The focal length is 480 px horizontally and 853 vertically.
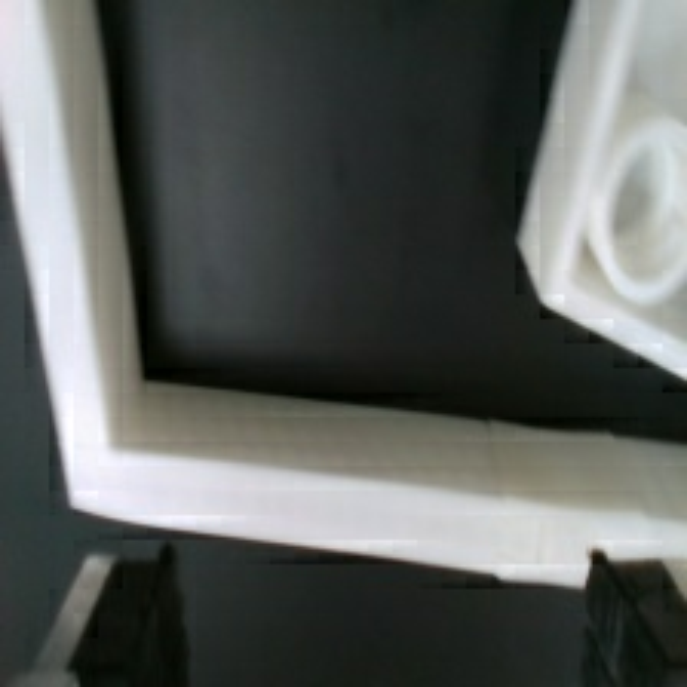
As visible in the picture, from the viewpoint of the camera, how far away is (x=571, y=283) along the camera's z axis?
15.7cm

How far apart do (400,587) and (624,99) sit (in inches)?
5.97

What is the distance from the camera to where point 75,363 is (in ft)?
0.589

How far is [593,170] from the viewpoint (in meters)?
0.149

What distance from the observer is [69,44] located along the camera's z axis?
158 mm

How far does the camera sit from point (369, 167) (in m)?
0.184

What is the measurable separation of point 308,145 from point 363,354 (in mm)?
54

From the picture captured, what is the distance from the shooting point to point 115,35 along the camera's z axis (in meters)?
0.177

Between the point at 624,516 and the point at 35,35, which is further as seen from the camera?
the point at 624,516

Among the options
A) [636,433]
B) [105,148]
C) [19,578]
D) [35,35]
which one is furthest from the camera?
[19,578]

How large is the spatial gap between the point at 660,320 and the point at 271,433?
0.143 m

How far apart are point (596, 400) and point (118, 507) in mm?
198

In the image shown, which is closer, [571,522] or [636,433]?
[571,522]

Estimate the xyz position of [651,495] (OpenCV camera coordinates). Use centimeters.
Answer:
(11.7, 3.4, 18.7)

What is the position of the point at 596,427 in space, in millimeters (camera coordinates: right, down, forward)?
(105, 21, 207)

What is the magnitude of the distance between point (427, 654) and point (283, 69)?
174 mm

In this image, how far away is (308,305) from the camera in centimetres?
20.1

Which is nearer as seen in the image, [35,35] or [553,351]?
[35,35]

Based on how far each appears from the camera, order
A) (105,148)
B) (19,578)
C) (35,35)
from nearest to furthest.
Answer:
(35,35), (105,148), (19,578)

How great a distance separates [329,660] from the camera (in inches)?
9.98

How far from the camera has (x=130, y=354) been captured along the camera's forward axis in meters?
0.202

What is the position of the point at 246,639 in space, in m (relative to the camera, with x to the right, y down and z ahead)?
(-0.053, 0.088, 0.253)

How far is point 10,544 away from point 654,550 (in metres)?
0.295
